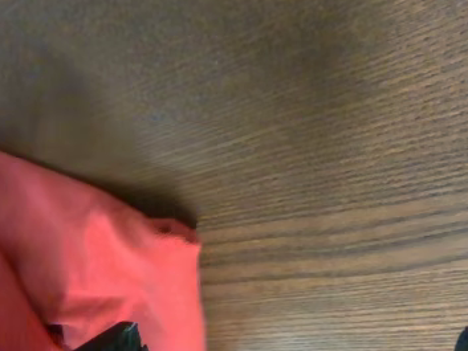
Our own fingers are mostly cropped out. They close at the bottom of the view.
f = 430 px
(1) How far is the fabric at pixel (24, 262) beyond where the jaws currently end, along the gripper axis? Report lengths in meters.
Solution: 0.109 meters
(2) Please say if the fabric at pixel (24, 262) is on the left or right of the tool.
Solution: left
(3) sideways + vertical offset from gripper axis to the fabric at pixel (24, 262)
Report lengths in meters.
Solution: 0.140 meters left, 0.054 meters down
